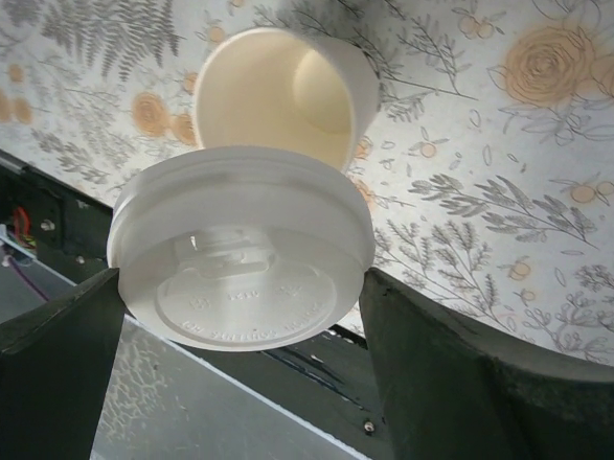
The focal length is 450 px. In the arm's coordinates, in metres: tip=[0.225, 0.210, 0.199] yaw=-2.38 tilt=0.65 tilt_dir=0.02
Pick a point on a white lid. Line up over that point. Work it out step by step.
White lid: at (241, 245)
Going straight down, the gripper lands at: (241, 269)
Gap right in the image ≈ 0.011 m
Gap up in the image ≈ 0.022 m
Image right, in the arm's axes = (cos(yaw), sin(yaw)) = (cos(-2.38), sin(-2.38)) = (-0.724, -0.690)
Image up, in the arm's axes = (-sin(yaw), cos(yaw)) = (0.690, -0.724)
Move = gap right · image right + gap up · image up = 0.011 · (-0.724, -0.690) + 0.022 · (0.690, -0.724) = (0.007, -0.024) m
New position = tip + move = (0.225, 0.210) + (0.007, -0.024) = (0.232, 0.186) m
Length of the move = √(0.007² + (-0.024)²) = 0.025 m
Already lined up (within 0.02 m)? 0.025 ≥ 0.02, so no
